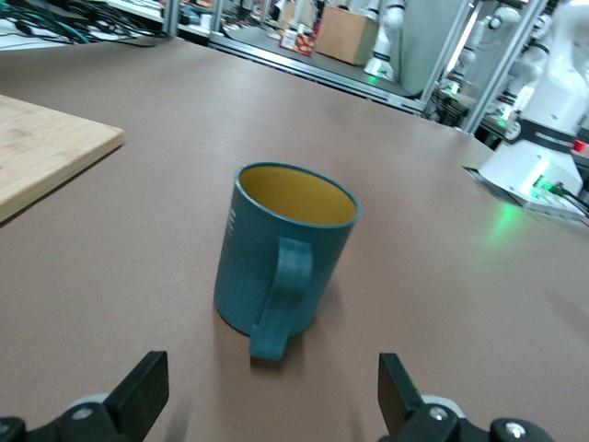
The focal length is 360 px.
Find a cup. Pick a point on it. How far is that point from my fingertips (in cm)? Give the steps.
Where the fingertips would meet: at (274, 359), depth ≈ 16.4 cm
Cup: at (311, 226), depth ≈ 18.4 cm
Ahead = object depth - fingertip depth = 18.4 - 16.4 = 2.0 cm
Right of the fingertips ≈ 1.8 cm
Down from the fingertips ≈ -6.2 cm
Total distance = √(ahead² + right² + down²) = √(2.0² + 1.8² + (-6.2)²) = 6.8 cm
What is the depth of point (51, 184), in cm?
30.0
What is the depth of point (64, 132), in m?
0.369
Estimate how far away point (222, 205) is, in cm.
36.6
